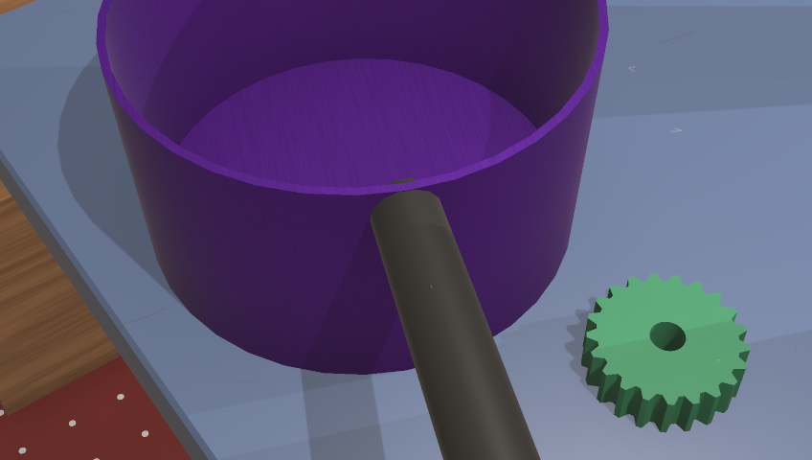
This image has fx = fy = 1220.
Need to know the nearer one: the gear seen at (665,352) or the pot seen at (356,130). Reply in plain English.
The closer one is the gear.
Which is nearer to us in this shot, the point at (364,370) or the point at (512,406)? Reply in plain English.
The nearer one is the point at (512,406).
Estimate the camera's range to the point at (423,342). (in m) Reply in plain English.
The camera is 0.309 meters from the point at (423,342).
The point at (92,41) is further than the point at (371,348) by how much, in m? Reply in plain English.
The point at (92,41) is farther by 0.130 meters.
Estimate depth: the point at (193,415). (in m) Reply in plain English.
Roughly 0.414 meters from the viewpoint.
How far does the camera sit from the point at (361,415), in m? Reply in plain English.
Maybe 0.414 meters.
Estimate the real-world distance between the gear seen at (665,352) and the pot seen at (356,130). (in m) Reply in plain English.
Best guess: 0.161 meters.
